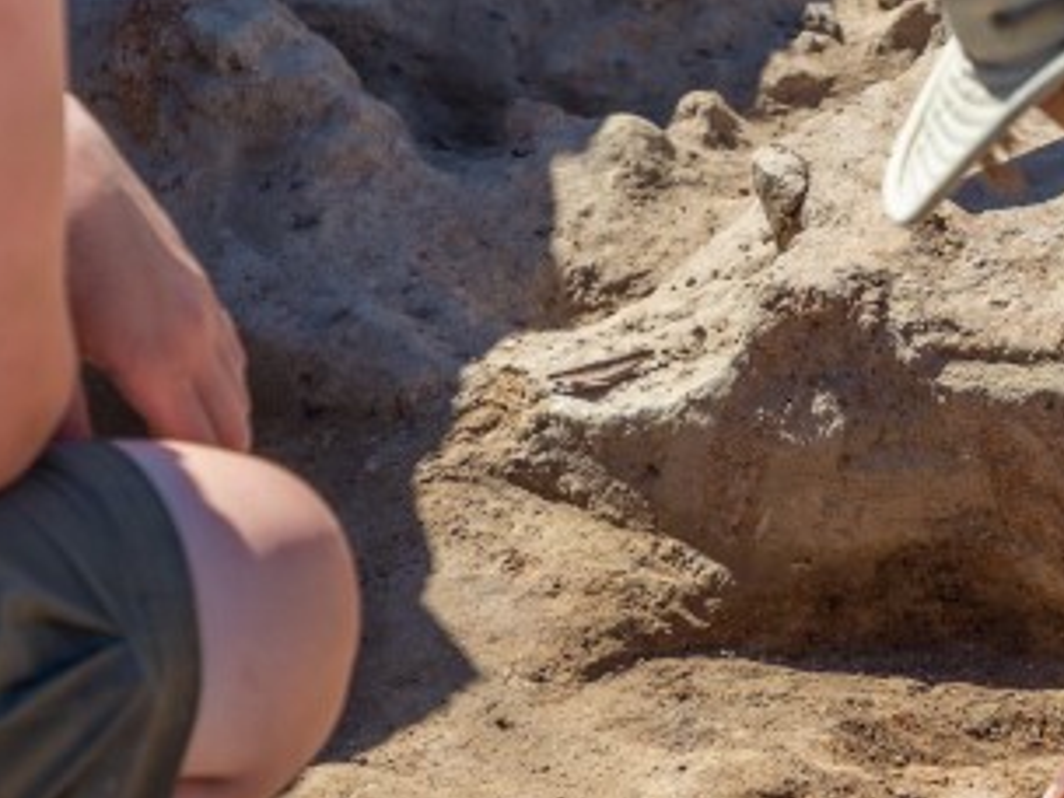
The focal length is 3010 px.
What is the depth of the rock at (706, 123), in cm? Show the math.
Endpoints: (677, 102), (743, 136)
Real span ≈ 9.2 cm
Span in the image = √((743 − 677)² + (136 − 102)²) = 74 px
Distance from the camera = focal length × real span ÷ span in the image = 3010 × 9.2 ÷ 74 = 374.2 cm
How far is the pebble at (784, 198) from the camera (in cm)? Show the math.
Endpoints: (781, 146), (781, 248)
Real span ≈ 11.1 cm
Span in the image = 248 − 146 = 102 px
Distance from the camera = focal length × real span ÷ span in the image = 3010 × 11.1 ÷ 102 = 327.6 cm
